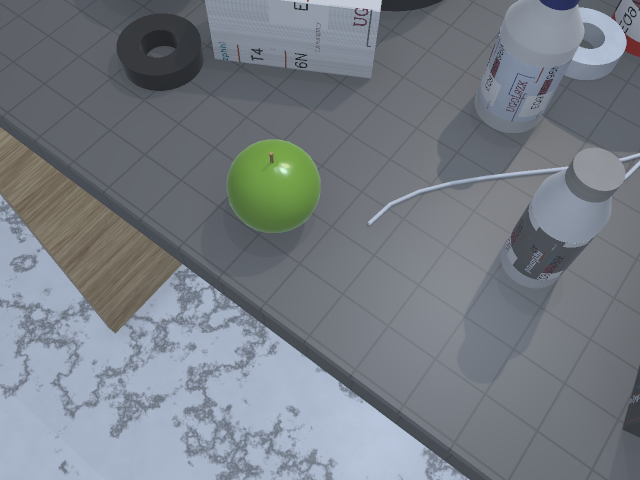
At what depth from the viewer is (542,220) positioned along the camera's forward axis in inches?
15.59

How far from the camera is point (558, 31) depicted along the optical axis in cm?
43.8

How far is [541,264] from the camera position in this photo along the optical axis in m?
0.43

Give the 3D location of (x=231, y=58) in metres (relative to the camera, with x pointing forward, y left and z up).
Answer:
(0.552, 0.078, 0.159)

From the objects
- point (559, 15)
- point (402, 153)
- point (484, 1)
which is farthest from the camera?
point (484, 1)

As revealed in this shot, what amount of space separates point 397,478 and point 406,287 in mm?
785

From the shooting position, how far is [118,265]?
3.630 ft

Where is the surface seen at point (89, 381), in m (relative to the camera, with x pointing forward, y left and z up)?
(1.201, 0.441, -0.270)

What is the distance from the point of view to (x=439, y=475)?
1138 mm

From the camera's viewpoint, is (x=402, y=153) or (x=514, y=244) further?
(x=402, y=153)

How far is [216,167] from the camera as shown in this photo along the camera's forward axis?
1.652ft

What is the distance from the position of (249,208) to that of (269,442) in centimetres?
82.5

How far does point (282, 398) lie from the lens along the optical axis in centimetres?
119.5

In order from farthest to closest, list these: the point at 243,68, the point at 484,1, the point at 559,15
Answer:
the point at 484,1
the point at 243,68
the point at 559,15

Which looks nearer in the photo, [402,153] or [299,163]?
[299,163]

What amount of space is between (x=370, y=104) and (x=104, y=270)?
2.298 ft

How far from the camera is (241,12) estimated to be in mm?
504

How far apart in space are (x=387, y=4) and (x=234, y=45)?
15.2 cm

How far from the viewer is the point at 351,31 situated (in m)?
0.51

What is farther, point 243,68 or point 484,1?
point 484,1

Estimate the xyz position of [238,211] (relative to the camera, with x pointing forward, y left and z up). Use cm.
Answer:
(44.4, 5.8, 2.0)

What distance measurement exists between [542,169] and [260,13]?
25.9cm

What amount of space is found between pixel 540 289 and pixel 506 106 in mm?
149
